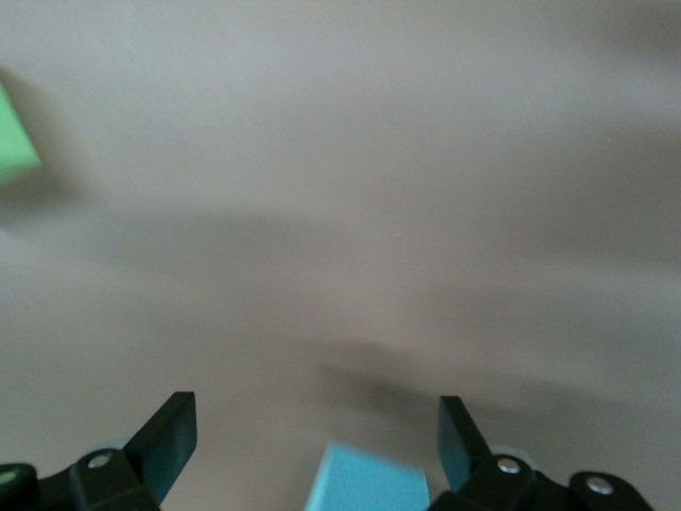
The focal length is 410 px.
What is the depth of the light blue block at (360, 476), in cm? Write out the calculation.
Actual size ≈ 5.2 cm
Edge pixels: (316, 476), (425, 476)
Apparent size = 425 − 316 = 109 px
Depth = focal length × actual size / apparent size = 410 × 5.2 / 109 = 19.6 cm
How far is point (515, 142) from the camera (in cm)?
19.7
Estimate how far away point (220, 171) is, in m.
0.216
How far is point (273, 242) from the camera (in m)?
0.220
